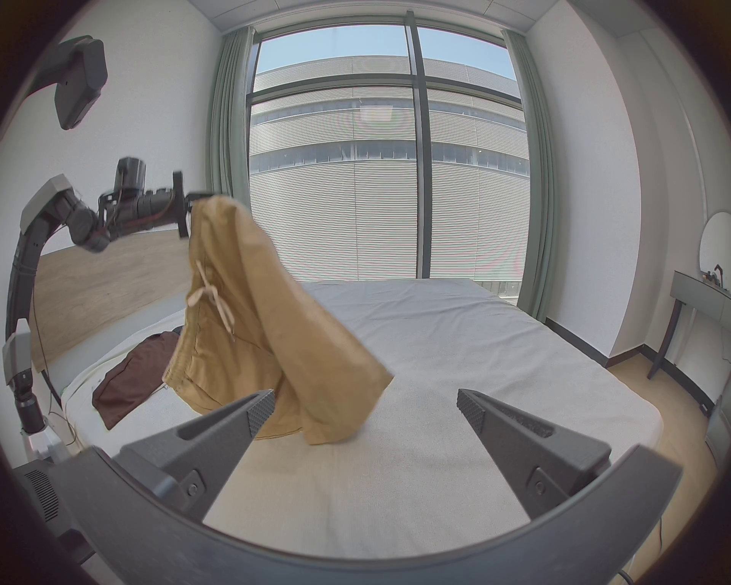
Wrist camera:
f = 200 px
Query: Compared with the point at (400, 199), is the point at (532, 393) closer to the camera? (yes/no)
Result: Yes
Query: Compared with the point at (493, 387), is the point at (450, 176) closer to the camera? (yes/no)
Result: No
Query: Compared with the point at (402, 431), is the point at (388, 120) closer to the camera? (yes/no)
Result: No
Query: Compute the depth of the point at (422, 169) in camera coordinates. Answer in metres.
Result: Approx. 1.26 m
